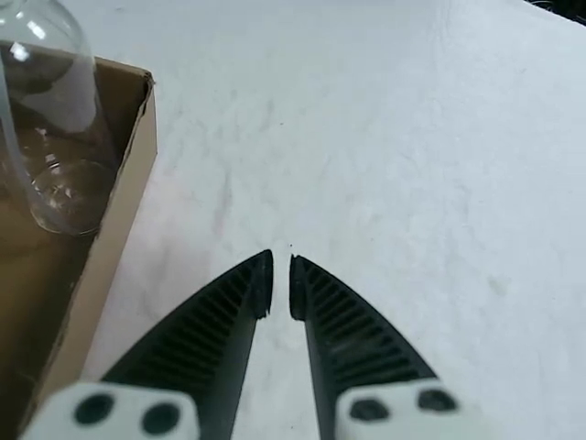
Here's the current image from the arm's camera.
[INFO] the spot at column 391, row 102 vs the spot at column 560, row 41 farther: the spot at column 560, row 41
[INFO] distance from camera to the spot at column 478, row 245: 24 cm
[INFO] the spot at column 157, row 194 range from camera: 20 cm
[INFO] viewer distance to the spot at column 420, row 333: 20 cm
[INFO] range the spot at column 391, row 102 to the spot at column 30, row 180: 22 cm
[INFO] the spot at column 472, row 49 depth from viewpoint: 34 cm
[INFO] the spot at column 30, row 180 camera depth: 17 cm
